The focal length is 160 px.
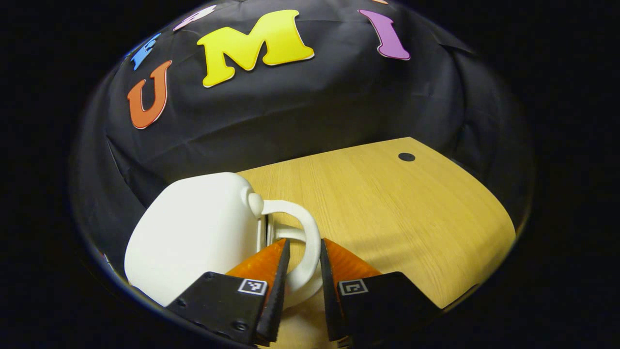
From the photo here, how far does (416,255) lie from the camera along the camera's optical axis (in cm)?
15.9

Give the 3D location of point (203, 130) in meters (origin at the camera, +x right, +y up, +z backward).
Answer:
(-0.323, 0.164, -0.375)

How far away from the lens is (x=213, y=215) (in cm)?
11.2

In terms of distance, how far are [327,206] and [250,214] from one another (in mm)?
180

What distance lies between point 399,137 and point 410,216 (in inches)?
16.17

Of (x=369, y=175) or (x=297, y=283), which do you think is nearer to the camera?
(x=297, y=283)

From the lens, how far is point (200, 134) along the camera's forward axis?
383 millimetres

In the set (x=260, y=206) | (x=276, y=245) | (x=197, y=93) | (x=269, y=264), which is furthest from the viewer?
(x=197, y=93)

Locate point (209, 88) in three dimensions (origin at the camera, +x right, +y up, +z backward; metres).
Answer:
(-0.282, 0.286, -0.301)

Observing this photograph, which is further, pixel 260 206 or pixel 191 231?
pixel 260 206

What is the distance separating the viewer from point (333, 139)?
1.534ft

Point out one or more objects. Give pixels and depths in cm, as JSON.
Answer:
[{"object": "wooden table", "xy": [387, 208], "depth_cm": 25.2}, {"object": "white rounded plastic suitcase", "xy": [193, 232], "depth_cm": 9.8}]

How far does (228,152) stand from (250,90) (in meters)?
0.23

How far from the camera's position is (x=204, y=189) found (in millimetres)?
134

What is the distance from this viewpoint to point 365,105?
407 millimetres

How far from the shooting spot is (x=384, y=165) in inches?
14.54

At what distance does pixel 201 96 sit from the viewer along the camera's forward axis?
0.31m
